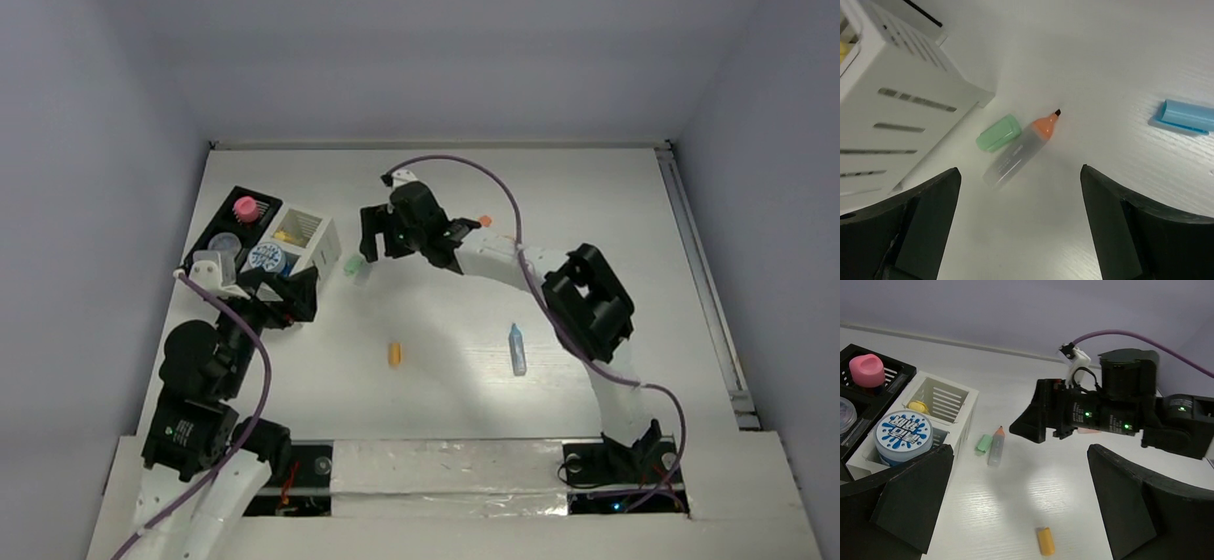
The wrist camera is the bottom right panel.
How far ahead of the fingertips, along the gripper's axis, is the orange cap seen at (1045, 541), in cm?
0.8 cm

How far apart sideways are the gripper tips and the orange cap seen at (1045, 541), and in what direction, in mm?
Right: 35 mm

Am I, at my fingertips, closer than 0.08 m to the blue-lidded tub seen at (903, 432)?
Nope

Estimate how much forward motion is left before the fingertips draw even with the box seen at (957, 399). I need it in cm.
20.6 cm

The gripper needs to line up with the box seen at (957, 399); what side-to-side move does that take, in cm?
Left: 12.0 cm

